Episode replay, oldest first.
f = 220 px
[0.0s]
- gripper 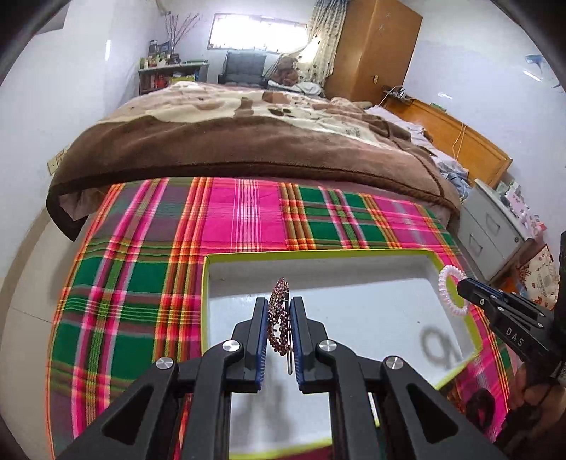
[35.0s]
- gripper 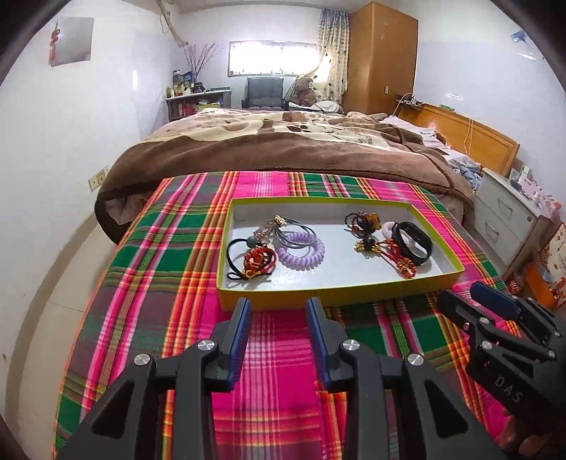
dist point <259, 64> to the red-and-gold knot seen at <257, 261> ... 3032 mm
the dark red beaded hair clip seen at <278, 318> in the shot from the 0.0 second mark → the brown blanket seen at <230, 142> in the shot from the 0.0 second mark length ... 565 mm
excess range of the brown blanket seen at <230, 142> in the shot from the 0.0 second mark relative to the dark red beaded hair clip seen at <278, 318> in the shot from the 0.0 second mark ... 427 mm
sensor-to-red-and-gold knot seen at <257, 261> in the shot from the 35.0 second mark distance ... 221 mm
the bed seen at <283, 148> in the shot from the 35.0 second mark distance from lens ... 737 mm
